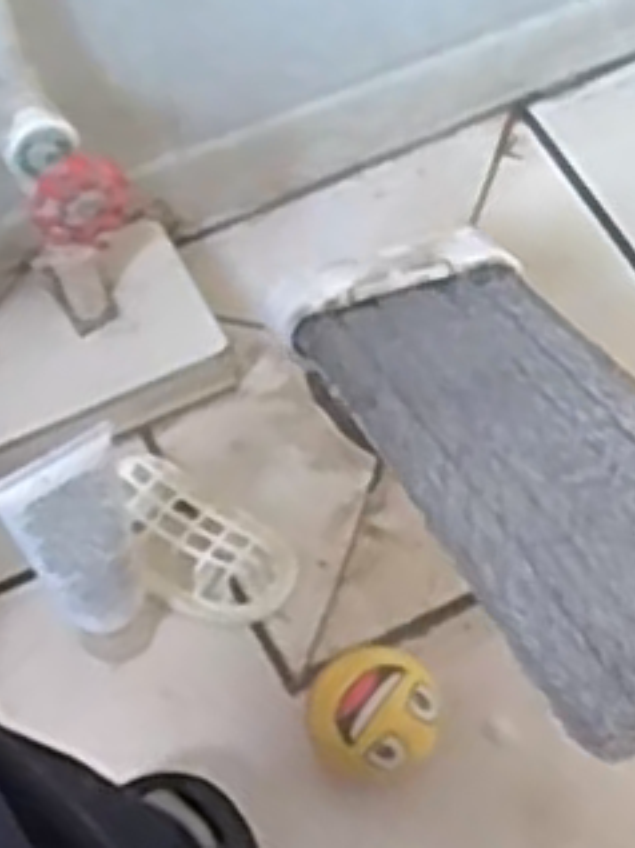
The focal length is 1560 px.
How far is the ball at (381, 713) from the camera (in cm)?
77.6
